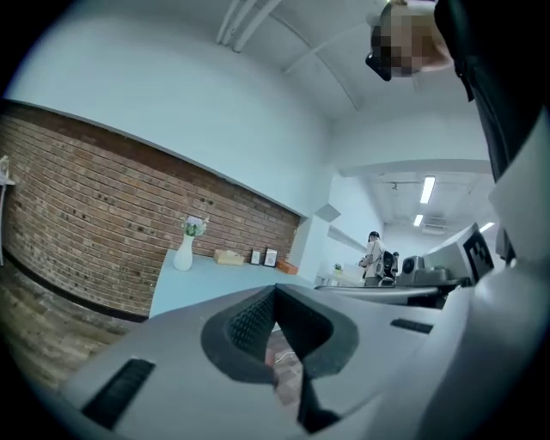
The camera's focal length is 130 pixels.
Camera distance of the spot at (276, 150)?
116.7 centimeters
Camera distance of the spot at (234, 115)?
87.8 centimeters
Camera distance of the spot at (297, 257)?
150.9 centimeters
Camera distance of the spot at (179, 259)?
58.7 centimeters
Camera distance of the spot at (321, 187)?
152.6 centimeters
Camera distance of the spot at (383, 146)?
110.2 centimeters
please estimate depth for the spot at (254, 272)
101.7 centimeters
